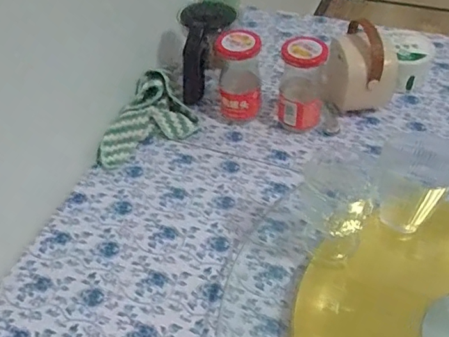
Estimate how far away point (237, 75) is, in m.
0.61
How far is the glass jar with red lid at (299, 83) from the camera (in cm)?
61.4
